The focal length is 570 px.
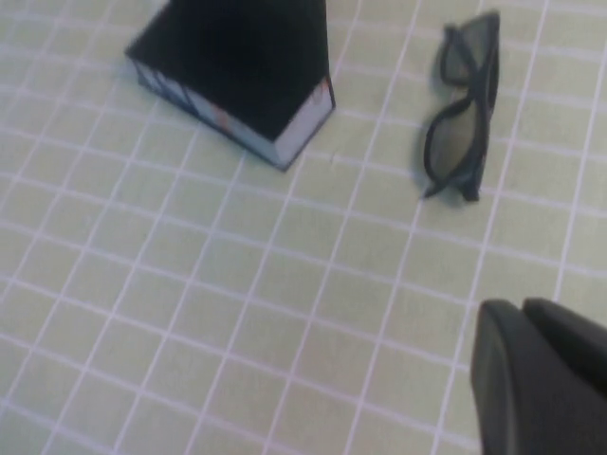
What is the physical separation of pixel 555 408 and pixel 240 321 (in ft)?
1.089

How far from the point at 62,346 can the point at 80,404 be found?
46 millimetres

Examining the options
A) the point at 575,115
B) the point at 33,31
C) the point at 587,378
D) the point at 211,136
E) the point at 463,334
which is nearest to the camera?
the point at 587,378

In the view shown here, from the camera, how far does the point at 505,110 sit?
1.379 ft

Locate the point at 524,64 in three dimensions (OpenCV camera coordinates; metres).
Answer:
(0.165, -0.130, 0.431)

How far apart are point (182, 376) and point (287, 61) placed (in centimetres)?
24.0

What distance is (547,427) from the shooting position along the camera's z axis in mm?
71

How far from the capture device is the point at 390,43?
1.526 ft

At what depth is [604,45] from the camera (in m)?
0.422

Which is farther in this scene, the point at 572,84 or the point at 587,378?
the point at 572,84

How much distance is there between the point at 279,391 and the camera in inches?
14.64

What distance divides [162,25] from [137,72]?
44mm

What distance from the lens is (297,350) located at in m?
0.381

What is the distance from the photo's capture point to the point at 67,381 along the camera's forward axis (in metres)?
0.404

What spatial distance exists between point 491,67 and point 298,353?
9.54 inches

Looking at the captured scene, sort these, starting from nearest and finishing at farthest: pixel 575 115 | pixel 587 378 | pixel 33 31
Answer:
pixel 587 378, pixel 575 115, pixel 33 31

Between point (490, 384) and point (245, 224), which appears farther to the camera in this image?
point (245, 224)

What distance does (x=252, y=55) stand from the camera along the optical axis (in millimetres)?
440

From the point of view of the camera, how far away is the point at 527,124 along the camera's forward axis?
0.413 m

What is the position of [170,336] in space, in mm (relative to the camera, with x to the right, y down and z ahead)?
(-92, 67, 404)

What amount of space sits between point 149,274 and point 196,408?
4.19 inches

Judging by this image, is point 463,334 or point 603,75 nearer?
point 463,334

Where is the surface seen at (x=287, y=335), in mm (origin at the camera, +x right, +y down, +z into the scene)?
(-9, 64, 387)
